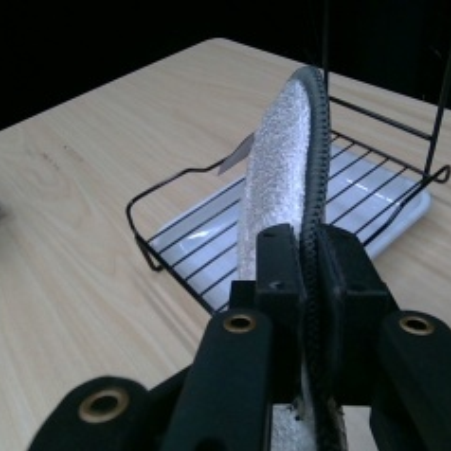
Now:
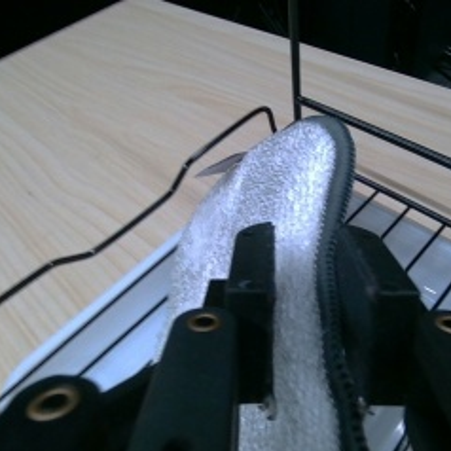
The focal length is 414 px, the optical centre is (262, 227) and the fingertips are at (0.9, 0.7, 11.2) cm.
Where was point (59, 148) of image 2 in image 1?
[166, 131]
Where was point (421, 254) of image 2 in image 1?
[387, 183]
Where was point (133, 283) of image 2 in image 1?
[212, 199]
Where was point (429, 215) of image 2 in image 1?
[397, 162]
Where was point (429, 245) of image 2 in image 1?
[393, 179]
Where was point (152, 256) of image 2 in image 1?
[224, 187]
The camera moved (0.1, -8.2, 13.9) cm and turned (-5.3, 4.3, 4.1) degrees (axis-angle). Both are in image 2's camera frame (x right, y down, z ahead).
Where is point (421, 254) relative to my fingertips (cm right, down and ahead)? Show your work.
Match in image 1: (387, 183)
Lens distortion: small
With the camera's turn undone = (387, 183) rotated by (5.3, -4.3, -4.1) degrees = (351, 137)
Parallax in y = 137 − 254 = -117 px
Pixels from centre = 137 − 227 = -90 px
Depth = (focal length × move down − pixels from centre × move ahead) / parallax = (414 × (-8.2) − (-90) × 13.9) / (-117) = (-3394.8 − (-1251)) / (-117) = -2143.8 / (-117) = 18.3 cm
Right of the camera = (x − centre x) × depth / focal length = (421 − 262) × 18.3 / 414 = 7.0 cm
Down from the camera = (y − centre y) × depth / focal length = (254 − 227) × 18.3 / 414 = 1.2 cm
From the fingertips = (right, down, depth) − fingertips = (7.0, 1.2, 18.3) − (0.9, 0.7, 11.2) = (6.1, 0.5, 7.1) cm
Would the fingertips close on that exact spot? no
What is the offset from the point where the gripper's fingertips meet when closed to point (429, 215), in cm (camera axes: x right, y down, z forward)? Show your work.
Match in image 1: (397, 162)
Lens distortion: small
With the camera's turn undone = (397, 162) rotated by (5.3, -4.3, -4.1) degrees = (359, 115)
Parallax in y = 115 − 215 = -100 px
Pixels from centre = 115 − 227 = -112 px
Depth = (focal length × move down − pixels from centre × move ahead) / parallax = (414 × (-8.2) − (-112) × 13.9) / (-100) = (-3394.8 − (-1556.8)) / (-100) = -1838 / (-100) = 18.4 cm
Right of the camera = (x − centre x) × depth / focal length = (429 − 262) × 18.4 / 414 = 7.4 cm
Down from the camera = (y − centre y) × depth / focal length = (215 − 227) × 18.4 / 414 = -0.5 cm
From the fingertips = (right, down, depth) − fingertips = (7.4, -0.5, 18.4) − (0.9, 0.7, 11.2) = (6.5, -1.2, 7.2) cm
Would the fingertips close on that exact spot? no
